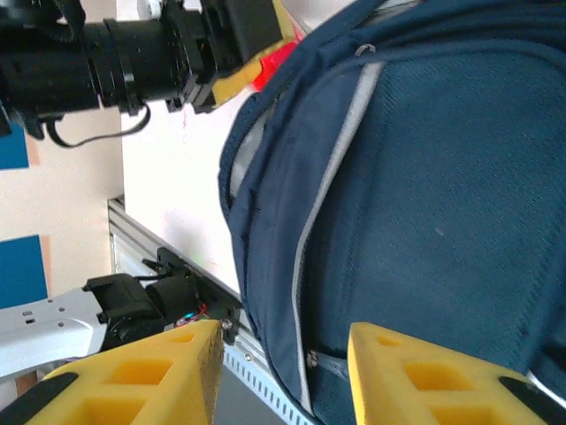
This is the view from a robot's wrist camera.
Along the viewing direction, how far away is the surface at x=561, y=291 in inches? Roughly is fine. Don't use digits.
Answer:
six inches
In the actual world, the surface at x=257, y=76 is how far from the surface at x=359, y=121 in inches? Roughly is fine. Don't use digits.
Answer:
six inches
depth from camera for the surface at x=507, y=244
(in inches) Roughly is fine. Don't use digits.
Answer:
six inches
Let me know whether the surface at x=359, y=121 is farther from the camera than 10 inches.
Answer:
nope
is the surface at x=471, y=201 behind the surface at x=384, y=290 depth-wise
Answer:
nope
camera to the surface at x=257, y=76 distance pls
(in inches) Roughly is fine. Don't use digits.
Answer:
twelve inches
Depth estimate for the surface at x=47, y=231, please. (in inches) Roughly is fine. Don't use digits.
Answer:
twenty-five inches
